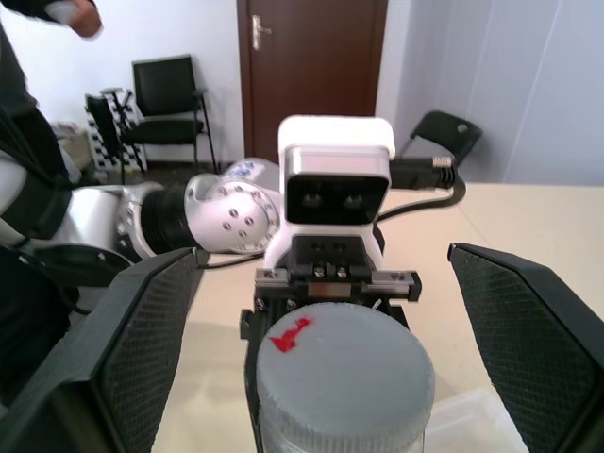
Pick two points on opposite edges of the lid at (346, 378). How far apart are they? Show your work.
Actual span ≈ 4.6 cm
Endpoints: (256, 378), (434, 378)
Span in pixels = 434 − 256 = 178 px
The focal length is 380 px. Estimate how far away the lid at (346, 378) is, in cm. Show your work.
Distance from the camera = focal length × actual span ÷ span in pixels = 380 × 4.6 ÷ 178 = 9.8 cm
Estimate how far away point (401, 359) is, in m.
0.10
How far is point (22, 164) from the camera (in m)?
0.25
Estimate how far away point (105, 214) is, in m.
0.28
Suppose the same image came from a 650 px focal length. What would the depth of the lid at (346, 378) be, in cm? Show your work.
Distance from the camera = focal length × actual span ÷ span in pixels = 650 × 4.6 ÷ 178 = 16.8 cm
